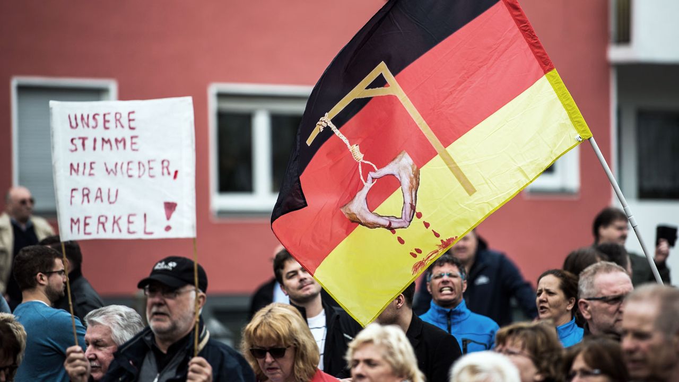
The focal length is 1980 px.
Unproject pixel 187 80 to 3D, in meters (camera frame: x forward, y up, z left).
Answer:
(26.87, 1.49, 2.06)

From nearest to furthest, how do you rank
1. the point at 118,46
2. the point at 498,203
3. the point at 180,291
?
the point at 180,291
the point at 498,203
the point at 118,46

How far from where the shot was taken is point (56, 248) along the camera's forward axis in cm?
1572

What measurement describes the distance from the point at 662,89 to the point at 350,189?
66.2ft

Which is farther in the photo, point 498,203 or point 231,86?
point 231,86

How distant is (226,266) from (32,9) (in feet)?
14.6

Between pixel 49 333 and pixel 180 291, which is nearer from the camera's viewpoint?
pixel 180 291

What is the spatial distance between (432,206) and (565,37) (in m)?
18.1

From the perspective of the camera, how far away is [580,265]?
1425cm

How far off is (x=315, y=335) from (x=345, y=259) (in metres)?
1.94

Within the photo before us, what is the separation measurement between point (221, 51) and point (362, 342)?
17.6 meters

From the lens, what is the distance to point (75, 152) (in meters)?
11.4

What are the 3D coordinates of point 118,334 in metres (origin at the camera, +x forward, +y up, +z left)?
(12.27, -0.89, 1.37)

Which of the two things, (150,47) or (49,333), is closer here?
(49,333)

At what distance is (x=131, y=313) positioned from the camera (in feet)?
41.8

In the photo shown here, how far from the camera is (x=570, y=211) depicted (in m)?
30.2

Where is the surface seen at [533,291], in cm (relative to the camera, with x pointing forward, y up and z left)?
(1841, -93, -180)

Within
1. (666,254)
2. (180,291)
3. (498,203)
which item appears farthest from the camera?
(666,254)

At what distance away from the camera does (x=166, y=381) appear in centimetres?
1010

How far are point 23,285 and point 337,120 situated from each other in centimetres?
245

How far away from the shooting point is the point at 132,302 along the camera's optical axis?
1025 inches

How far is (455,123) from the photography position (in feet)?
41.7

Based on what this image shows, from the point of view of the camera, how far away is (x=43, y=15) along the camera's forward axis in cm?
2567
